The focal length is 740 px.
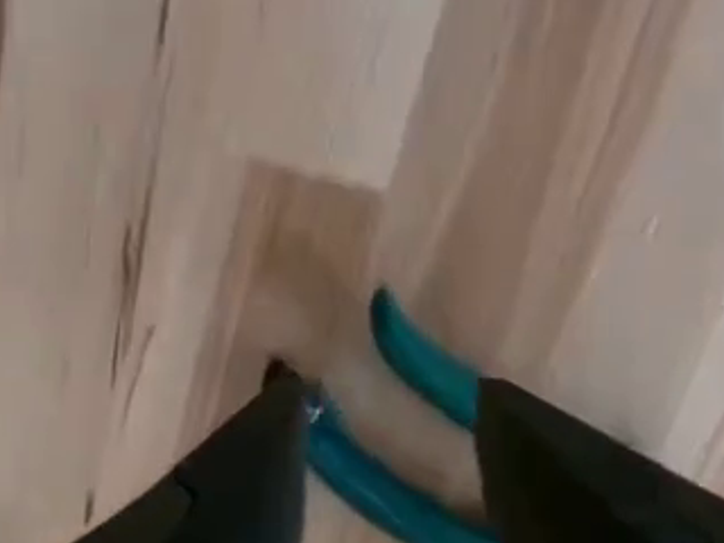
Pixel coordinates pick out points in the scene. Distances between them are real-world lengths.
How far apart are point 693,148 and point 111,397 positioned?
15.1 centimetres

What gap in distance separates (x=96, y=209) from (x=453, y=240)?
3.26 inches

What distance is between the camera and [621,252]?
0.181 meters

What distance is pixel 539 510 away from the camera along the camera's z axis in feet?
0.268

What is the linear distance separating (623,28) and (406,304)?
8.0cm

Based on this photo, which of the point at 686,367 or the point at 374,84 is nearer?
the point at 374,84

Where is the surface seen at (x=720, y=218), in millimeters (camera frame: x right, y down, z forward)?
(87, -13, 181)

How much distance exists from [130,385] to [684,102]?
5.78 inches

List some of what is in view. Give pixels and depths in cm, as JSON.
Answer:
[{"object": "green-handled pruner", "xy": [388, 496], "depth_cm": 17.5}]

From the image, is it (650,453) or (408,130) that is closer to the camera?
(408,130)

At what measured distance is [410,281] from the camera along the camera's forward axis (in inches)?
6.93

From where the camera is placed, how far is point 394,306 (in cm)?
17.5

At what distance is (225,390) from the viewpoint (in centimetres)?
17.8

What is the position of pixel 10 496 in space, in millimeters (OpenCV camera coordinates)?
(-88, 56, 178)

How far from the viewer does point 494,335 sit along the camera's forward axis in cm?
18.2

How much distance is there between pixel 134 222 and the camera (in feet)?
0.543

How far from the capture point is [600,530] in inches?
2.71
